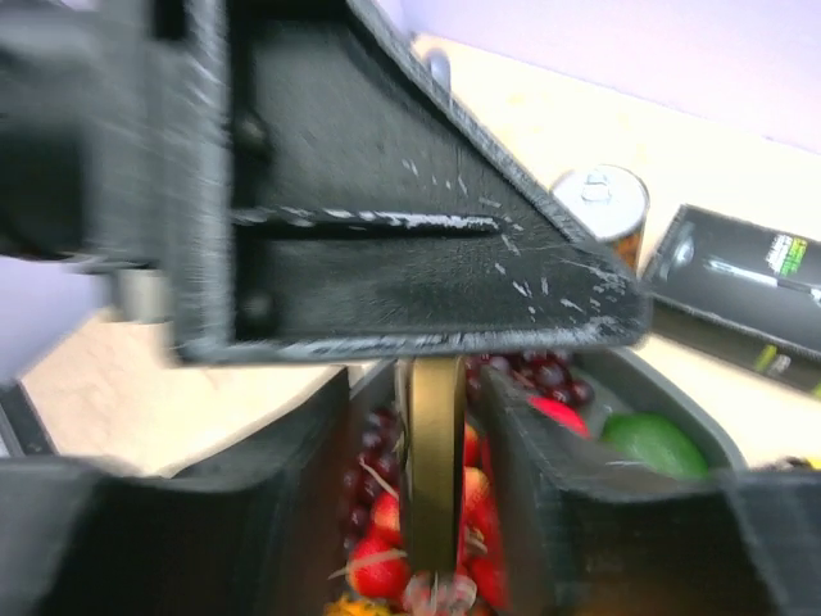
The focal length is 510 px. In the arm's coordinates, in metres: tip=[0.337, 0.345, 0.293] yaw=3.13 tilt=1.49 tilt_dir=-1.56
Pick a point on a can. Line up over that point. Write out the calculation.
Can: at (606, 195)
Spot straight below the gripper: (415, 376)
Offset right in the picture ≈ 0.103 m
Offset up in the picture ≈ 0.219 m
Picture right, in the arm's axes = (cos(yaw), sin(yaw)) = (cos(3.13), sin(3.13)) = (-1.000, 0.012)
Picture up, in the arm's axes = (-sin(yaw), cos(yaw)) = (-0.012, -1.000)
Move = offset right × picture right + offset up × picture up = 0.103 × (-1.000, 0.012) + 0.219 × (-0.012, -1.000) = (-0.106, -0.218) m
Goal = tip + move = (0.337, 0.345) + (-0.106, -0.218) = (0.231, 0.127) m
Length of the move = √((-0.106)² + (-0.218)²) = 0.242 m
Lined up before the move (within 0.02 m)? 0.242 ≥ 0.02, so no
